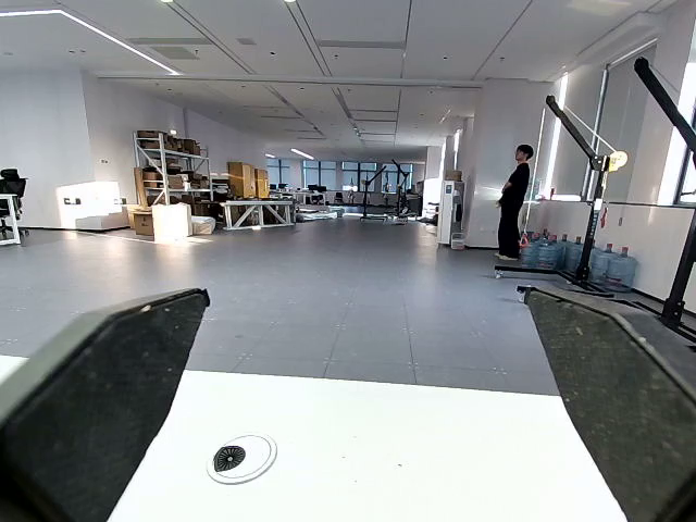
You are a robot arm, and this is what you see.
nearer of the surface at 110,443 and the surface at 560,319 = surface at 110,443
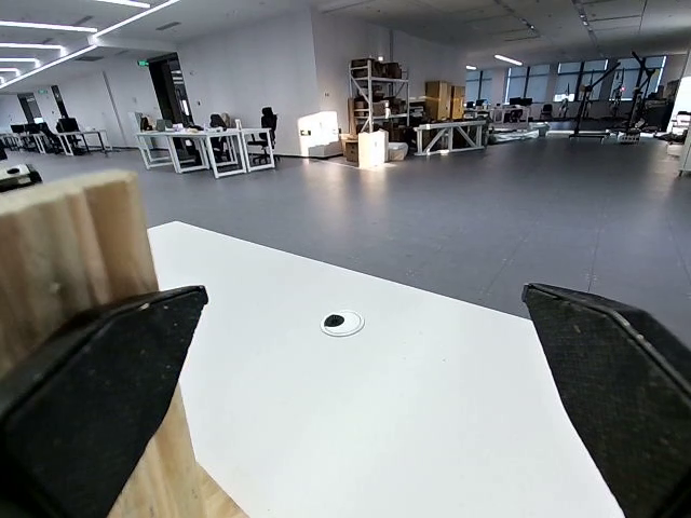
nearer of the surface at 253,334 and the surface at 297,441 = surface at 297,441
